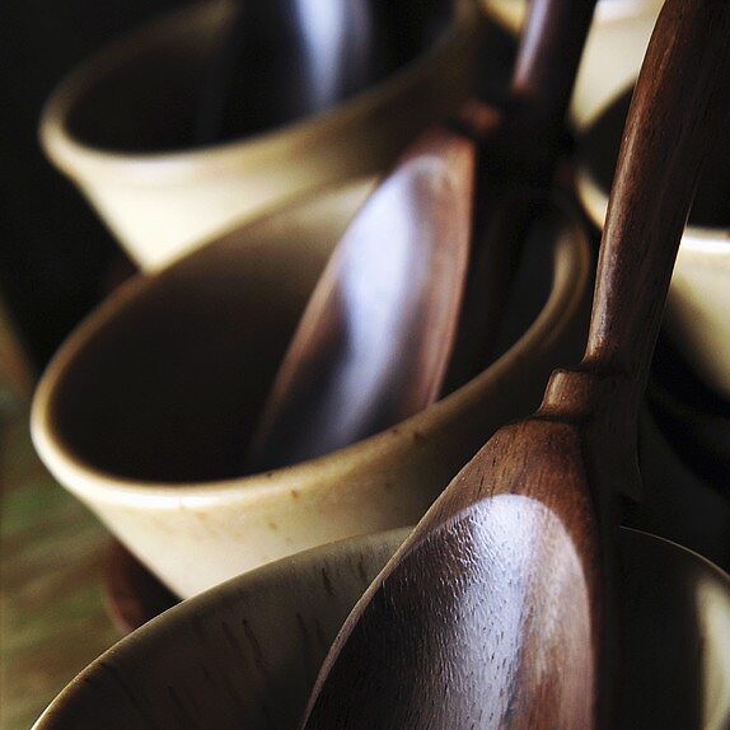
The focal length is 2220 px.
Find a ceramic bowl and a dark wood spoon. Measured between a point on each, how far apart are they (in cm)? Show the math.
Ceramic bowl: pixel (213, 384), depth ~ 50.2 cm
Dark wood spoon: pixel (510, 571), depth ~ 34.2 cm
Gap across the image ~ 7.7 cm
Depth gap = 50.2 - 34.2 = 16.0 cm
Total distance = sqrt(gap across the image**2 + depth gap**2) = sqrt(7.7**2 + 16.0**2) = 17.8 cm
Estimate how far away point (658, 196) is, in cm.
35.7
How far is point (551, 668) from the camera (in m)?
0.330
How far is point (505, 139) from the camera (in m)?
0.448
